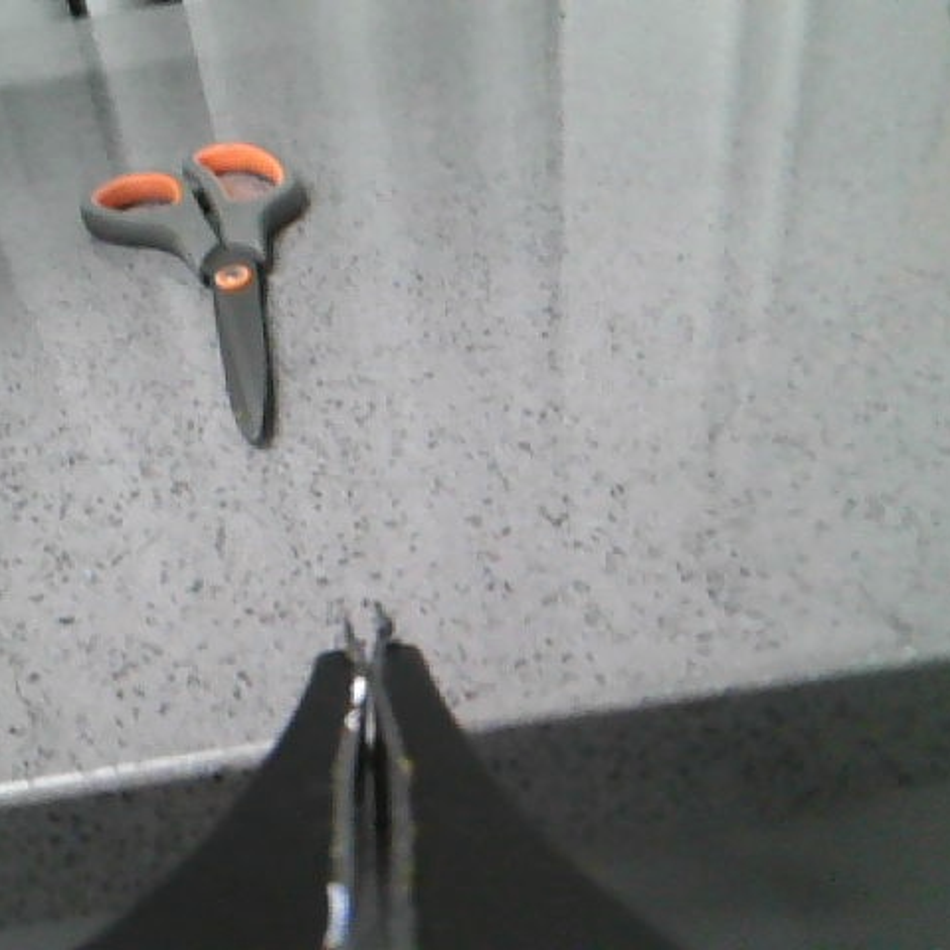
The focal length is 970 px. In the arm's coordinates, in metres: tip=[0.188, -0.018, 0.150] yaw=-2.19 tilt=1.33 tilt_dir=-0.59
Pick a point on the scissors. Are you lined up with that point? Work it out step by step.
Scissors: pixel (216, 216)
Spot straight below the gripper: (412, 904)
Error right in the image ≈ -0.052 m
Error up in the image ≈ 0.250 m
Image right, in the arm's axes = (cos(yaw), sin(yaw)) = (cos(-2.19), sin(-2.19)) = (-0.580, -0.814)
Image up, in the arm's axes = (-sin(yaw), cos(yaw)) = (0.814, -0.580)
Move = error right × image right + error up × image up = -0.052 × (-0.580, -0.814) + 0.250 × (0.814, -0.580) = (0.234, -0.103) m
Goal = tip + move = (0.188, -0.018) + (0.234, -0.103) = (0.422, -0.121) m
Length of the move = √(0.234² + (-0.103)²) = 0.256 m
Lined up (within 0.02 m)? 0.256 ≥ 0.02, so no
